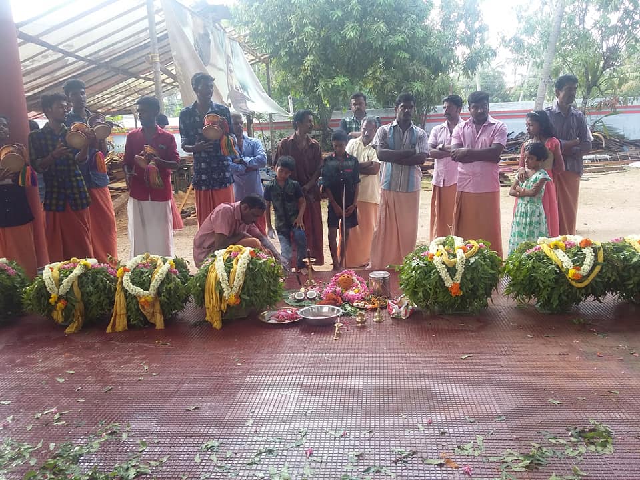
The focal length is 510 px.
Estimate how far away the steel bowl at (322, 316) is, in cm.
403.1
